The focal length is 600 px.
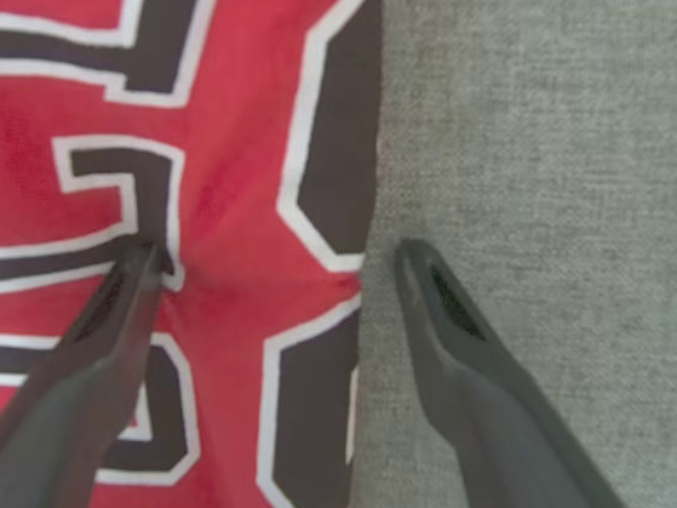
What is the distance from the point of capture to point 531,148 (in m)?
0.095

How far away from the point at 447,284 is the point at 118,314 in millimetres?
52

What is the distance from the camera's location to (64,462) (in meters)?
0.070

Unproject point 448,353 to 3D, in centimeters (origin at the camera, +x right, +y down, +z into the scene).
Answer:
(1.5, 1.4, 8.4)

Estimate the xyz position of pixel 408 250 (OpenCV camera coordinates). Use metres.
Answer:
(0.011, -0.001, 0.098)

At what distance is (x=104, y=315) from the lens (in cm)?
9.1

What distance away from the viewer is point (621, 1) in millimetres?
89

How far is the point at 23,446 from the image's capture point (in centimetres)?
6.8

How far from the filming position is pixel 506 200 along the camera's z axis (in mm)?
97

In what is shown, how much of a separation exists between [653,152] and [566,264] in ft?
0.071

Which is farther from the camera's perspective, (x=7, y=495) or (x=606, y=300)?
(x=606, y=300)

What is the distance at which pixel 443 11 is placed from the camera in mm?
90

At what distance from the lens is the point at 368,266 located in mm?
101

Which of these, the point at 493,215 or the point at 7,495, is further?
the point at 493,215

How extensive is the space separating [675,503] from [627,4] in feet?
0.285

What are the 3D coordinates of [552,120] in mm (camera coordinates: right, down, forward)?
(33, -21, 93)

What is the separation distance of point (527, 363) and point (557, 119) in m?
0.041

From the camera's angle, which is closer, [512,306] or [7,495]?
[7,495]

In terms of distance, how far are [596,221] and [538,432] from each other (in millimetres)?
40

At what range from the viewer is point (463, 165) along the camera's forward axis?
3.78 inches

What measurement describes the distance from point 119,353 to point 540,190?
0.070 m
